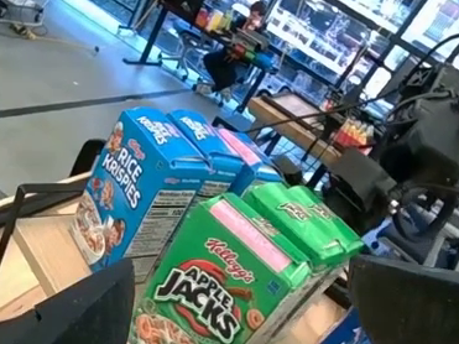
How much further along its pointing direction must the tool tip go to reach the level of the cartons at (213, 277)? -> 11.9 centimetres
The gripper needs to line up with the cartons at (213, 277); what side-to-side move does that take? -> 0.5 centimetres left
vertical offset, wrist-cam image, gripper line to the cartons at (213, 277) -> 6.9 centimetres down
